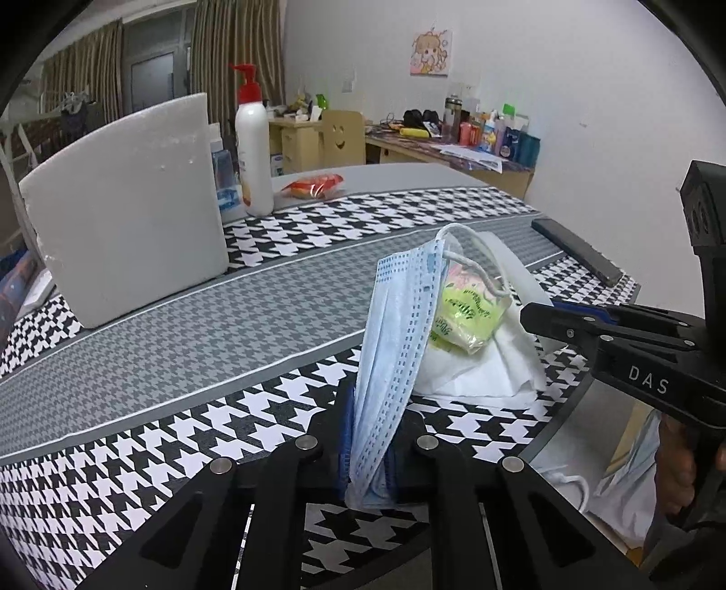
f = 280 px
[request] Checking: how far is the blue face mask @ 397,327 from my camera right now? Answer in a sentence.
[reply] The distance from the camera to the blue face mask @ 397,327 is 9.2 centimeters.
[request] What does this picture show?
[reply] A black gripper is at a disposable face mask on a patterned table, with a pump bottle, a red packet and other items nearby and a cluttered desk in the background.
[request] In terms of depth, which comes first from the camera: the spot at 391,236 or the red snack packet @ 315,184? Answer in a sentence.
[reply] For the spot at 391,236 versus the red snack packet @ 315,184, closer to the camera is the spot at 391,236.
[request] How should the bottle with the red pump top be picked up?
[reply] Grip its body and keep it upright
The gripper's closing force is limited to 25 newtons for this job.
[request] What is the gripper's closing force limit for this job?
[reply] The closing force limit is 25 newtons.
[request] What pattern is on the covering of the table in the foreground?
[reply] Black-and-white houndstooth
